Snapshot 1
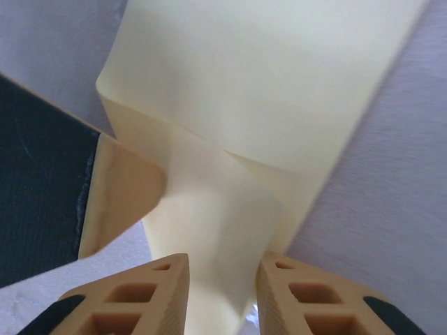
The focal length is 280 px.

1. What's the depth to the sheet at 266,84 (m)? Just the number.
0.092
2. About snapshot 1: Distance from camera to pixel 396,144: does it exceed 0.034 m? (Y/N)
Y.
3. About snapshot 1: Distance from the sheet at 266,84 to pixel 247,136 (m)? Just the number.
0.019
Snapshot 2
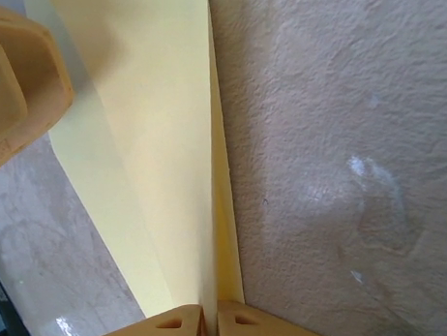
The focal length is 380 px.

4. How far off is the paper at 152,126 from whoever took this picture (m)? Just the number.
0.090
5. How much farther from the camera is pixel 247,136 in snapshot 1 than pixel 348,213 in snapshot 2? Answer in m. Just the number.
0.036
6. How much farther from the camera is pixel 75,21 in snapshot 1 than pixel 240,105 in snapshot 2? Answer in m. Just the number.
0.050
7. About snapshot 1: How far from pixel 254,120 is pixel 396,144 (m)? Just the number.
0.044
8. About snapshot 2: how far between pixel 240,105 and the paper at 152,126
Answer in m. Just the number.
0.027
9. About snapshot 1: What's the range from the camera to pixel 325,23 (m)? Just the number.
0.083
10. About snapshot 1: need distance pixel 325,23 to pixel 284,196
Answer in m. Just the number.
0.056
